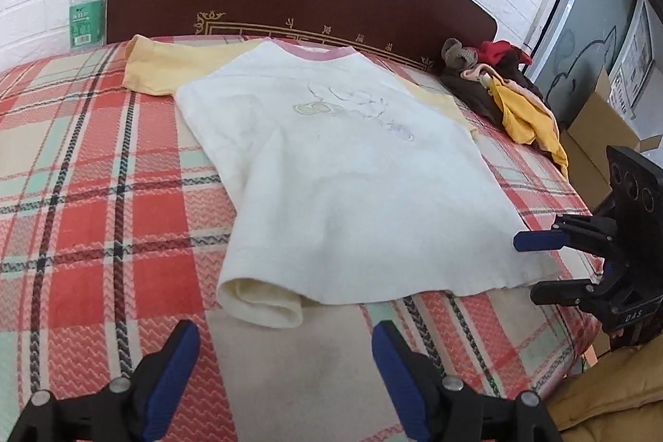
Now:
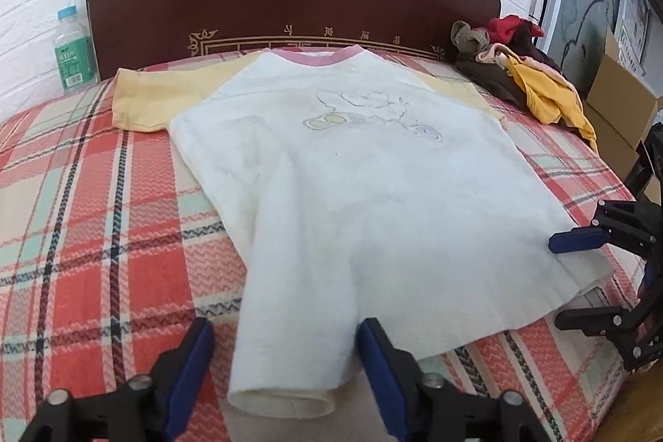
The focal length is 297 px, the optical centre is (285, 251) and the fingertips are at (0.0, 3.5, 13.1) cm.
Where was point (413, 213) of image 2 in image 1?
[379, 192]
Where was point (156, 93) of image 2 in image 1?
[166, 62]
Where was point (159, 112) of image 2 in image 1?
[167, 79]
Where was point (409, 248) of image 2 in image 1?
[372, 216]
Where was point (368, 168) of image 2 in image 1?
[346, 152]
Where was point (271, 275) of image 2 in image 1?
[256, 223]
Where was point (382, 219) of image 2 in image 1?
[353, 193]
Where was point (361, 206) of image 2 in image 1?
[337, 181]
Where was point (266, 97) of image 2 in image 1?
[263, 80]
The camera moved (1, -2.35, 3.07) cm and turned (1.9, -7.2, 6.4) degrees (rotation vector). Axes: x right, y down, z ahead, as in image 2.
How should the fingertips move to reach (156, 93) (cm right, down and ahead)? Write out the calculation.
Same point in image 1: (166, 62)
Lens distortion: too large to triangulate
Depth by eye ≈ 23.3 cm
Right of the camera ≈ -12.2 cm
Down from the camera ≈ -14.9 cm
Offset = (right, down, depth) − fingertips = (-12.2, -14.9, 23.3) − (0.0, 3.5, 13.1) = (-12.2, -18.4, 10.2) cm
Between the fingers? no
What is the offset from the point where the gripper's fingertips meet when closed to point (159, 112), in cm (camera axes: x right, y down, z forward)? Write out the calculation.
Same point in image 1: (167, 79)
Lens distortion: too large to triangulate
Depth by eye ≈ 22.9 cm
Right of the camera ≈ -11.3 cm
Down from the camera ≈ -12.6 cm
Offset = (right, down, depth) − fingertips = (-11.3, -12.6, 22.9) − (0.0, 3.5, 13.1) = (-11.3, -16.1, 9.8) cm
Between the fingers? no
